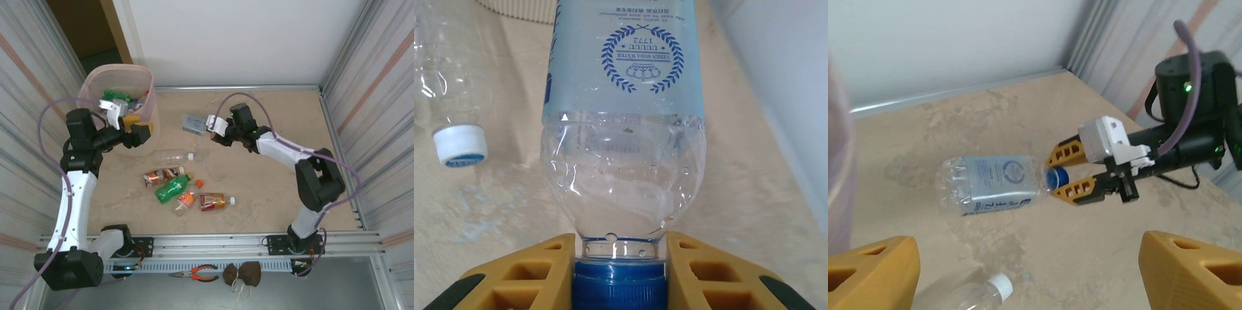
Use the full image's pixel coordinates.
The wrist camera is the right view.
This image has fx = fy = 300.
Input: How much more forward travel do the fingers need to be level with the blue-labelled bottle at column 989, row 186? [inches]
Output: 7.5 inches
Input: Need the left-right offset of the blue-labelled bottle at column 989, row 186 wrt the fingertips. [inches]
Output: left by 1.5 inches
